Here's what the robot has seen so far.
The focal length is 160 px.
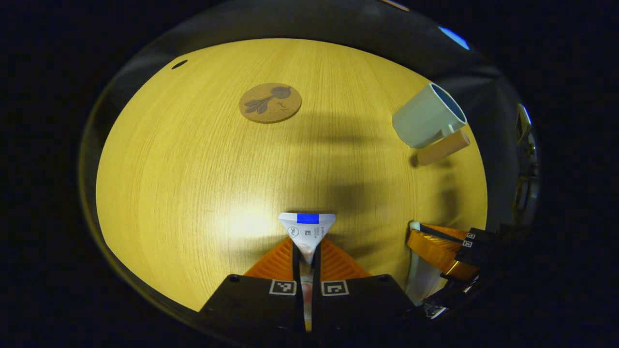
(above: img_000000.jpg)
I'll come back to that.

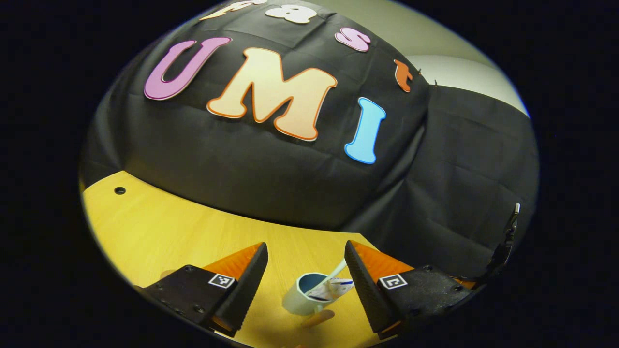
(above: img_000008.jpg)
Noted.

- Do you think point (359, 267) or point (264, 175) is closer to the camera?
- Point (359, 267).
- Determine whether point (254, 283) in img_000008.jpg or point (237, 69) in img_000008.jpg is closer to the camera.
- Point (254, 283) in img_000008.jpg.
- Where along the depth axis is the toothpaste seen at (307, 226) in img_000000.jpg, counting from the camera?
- About 12.3 centimetres.
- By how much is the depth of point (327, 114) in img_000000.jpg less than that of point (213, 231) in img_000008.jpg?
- 14.1 centimetres.
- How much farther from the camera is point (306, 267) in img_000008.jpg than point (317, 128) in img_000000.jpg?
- 14.9 centimetres.
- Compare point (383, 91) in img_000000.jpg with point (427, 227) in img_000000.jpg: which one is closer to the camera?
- Point (427, 227) in img_000000.jpg.
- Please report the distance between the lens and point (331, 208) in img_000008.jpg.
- About 59.7 centimetres.
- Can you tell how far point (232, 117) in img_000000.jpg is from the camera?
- About 16.4 centimetres.
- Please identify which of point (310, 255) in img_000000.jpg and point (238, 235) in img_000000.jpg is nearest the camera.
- Point (310, 255) in img_000000.jpg.
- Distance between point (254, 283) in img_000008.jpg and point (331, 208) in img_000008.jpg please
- About 52.7 centimetres.
